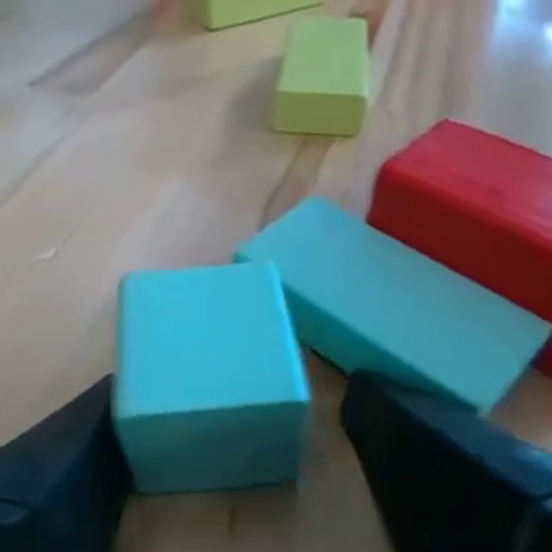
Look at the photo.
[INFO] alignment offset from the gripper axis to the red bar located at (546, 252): 4.8 centimeters to the right, 3.1 centimeters up
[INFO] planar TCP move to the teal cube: 0.9 centimeters to the left, 1.7 centimeters up
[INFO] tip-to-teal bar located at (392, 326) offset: 2.4 centimeters to the right, 1.8 centimeters up, 0.7 centimeters back
